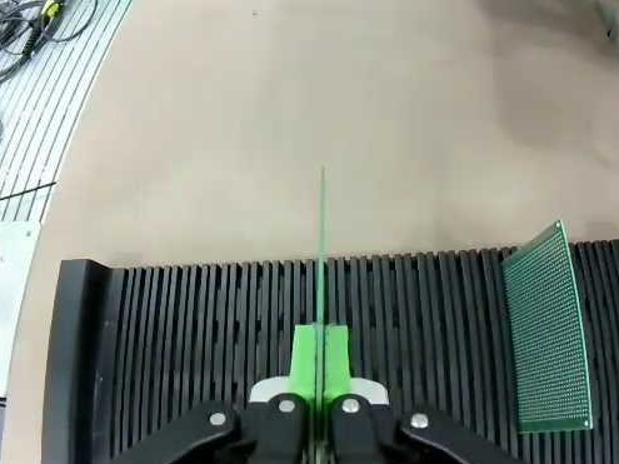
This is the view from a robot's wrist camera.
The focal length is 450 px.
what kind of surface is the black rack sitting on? a plain tan surface
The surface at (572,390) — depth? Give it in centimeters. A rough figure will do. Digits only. 21
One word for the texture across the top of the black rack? Slotted
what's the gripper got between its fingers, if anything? It's holding a thin green board, seen edge-on.
